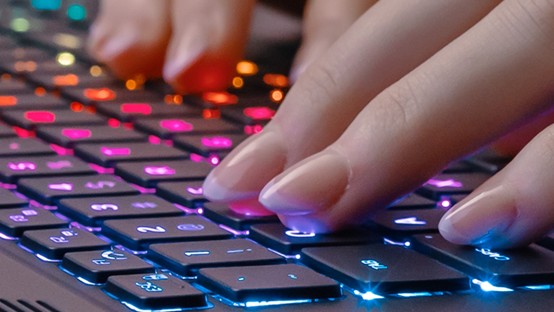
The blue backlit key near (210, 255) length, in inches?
0.6 inches
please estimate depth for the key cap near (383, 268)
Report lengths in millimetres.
154 millimetres
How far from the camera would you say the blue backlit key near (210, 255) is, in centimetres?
15.6 centimetres
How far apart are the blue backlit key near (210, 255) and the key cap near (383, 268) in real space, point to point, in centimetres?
2.0 centimetres
